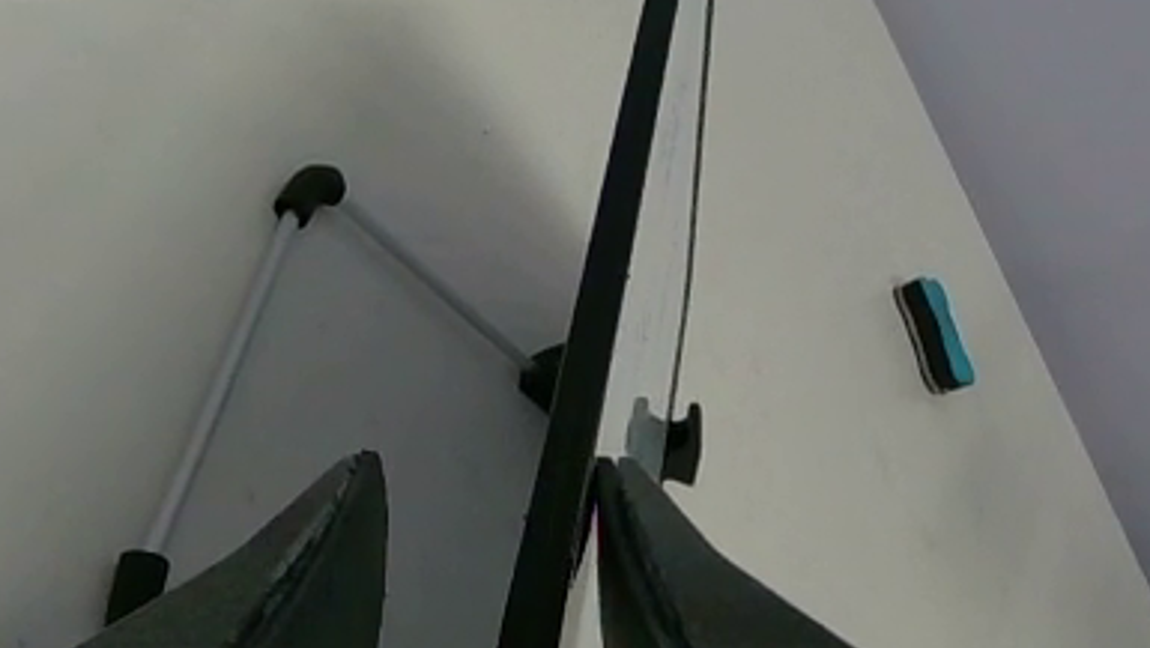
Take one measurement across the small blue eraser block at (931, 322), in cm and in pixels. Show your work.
Real size ≈ 7.1 cm
Opposite edges: (916, 279), (954, 389)
Size in pixels = √((954 − 916)² + (389 − 279)²) = 116 px
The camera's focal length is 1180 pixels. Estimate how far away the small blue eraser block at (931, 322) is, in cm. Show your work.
Distance from the camera = focal length × real size ÷ size in pixels = 1180 × 7.1 ÷ 116 = 72.2 cm
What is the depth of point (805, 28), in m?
0.79
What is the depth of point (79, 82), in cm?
29.0
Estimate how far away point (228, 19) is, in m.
0.34
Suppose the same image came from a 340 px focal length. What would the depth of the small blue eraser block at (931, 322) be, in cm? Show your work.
Distance from the camera = focal length × real size ÷ size in pixels = 340 × 7.1 ÷ 116 = 20.8 cm
